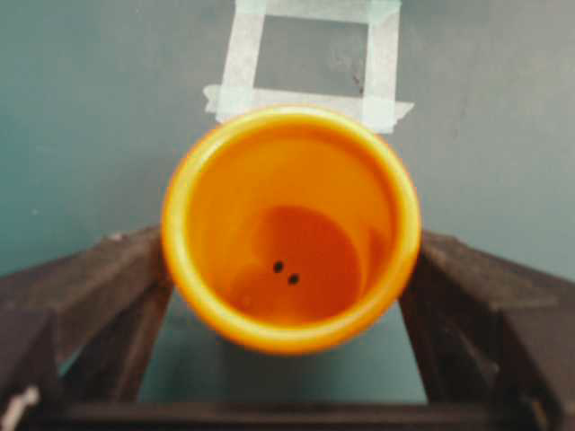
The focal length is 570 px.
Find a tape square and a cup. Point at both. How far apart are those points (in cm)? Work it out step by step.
Tape square: pixel (311, 62), depth: about 20.6 cm
Cup: pixel (289, 229), depth: about 15.9 cm
Difference in the image plane: about 5.9 cm
Depth difference = 20.6 - 15.9 = 4.7 cm
Straight-line distance = sqrt(difference in the image plane^2 + depth difference^2) = sqrt(5.9^2 + 4.7^2) = 7.5 cm
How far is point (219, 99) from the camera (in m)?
0.199
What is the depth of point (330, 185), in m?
0.146
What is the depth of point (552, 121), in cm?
19.6
